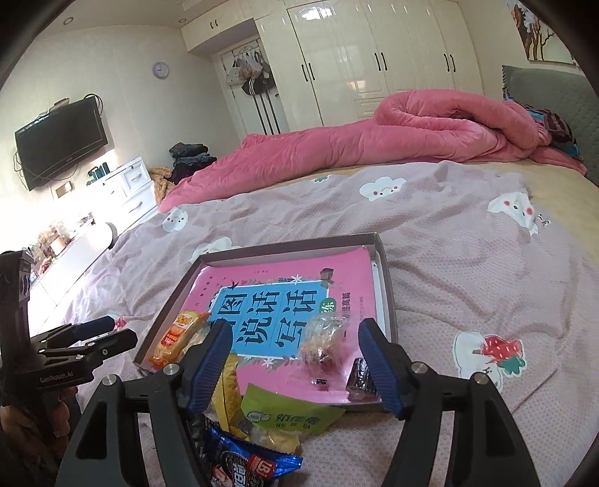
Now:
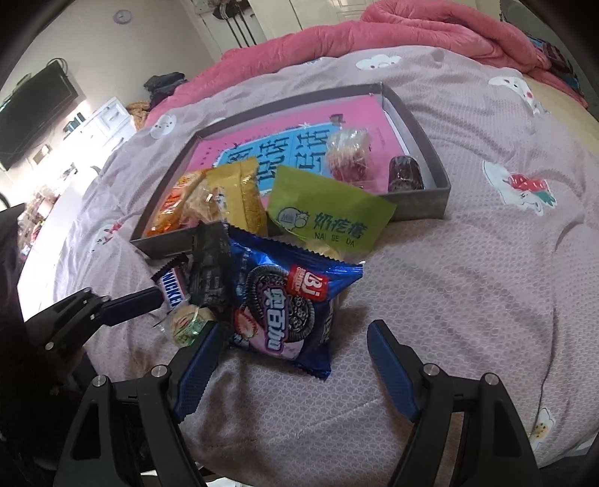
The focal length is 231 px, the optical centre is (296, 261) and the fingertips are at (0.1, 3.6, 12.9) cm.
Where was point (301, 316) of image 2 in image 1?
[255, 482]
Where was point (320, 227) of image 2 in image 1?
[281, 420]
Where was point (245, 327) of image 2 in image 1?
[219, 475]
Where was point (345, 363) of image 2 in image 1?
out of view
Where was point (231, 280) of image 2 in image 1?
[211, 449]
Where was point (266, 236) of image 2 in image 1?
[238, 425]
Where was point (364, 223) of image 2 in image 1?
[318, 417]
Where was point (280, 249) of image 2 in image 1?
[244, 444]
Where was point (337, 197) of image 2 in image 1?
[294, 406]
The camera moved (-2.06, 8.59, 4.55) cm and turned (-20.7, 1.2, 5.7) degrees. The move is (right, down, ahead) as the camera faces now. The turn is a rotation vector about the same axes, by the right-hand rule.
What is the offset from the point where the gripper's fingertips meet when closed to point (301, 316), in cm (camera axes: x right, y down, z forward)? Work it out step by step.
Same point in image 1: (255, 482)
Lens distortion: too large to triangulate
Depth by eye ≈ 10.7 cm
Right of the camera = (x - centre x) * depth / focal length = (301 - 296) * 10.7 / 231 = 0.2 cm
Down from the camera = (y - centre y) * depth / focal length = (316 - 261) * 10.7 / 231 = 2.5 cm
From the fingertips = (right, down, depth) - fingertips = (0.2, 2.5, 10.7) - (0.1, 3.6, 12.9) = (0.1, -1.1, -2.2) cm
Would the fingertips close on that exact spot? maybe
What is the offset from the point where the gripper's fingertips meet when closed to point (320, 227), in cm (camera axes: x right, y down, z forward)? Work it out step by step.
Same point in image 1: (281, 420)
Lens distortion: too large to triangulate
Depth by eye ≈ 13.8 cm
Right of the camera = (x - centre x) * depth / focal length = (320 - 296) * 13.8 / 231 = 1.4 cm
Down from the camera = (y - centre y) * depth / focal length = (227 - 261) * 13.8 / 231 = -2.0 cm
From the fingertips = (right, down, depth) - fingertips = (1.4, -2.0, 13.8) - (0.1, 3.6, 12.9) = (1.3, -5.6, 0.9) cm
Would the fingertips close on that exact spot? no
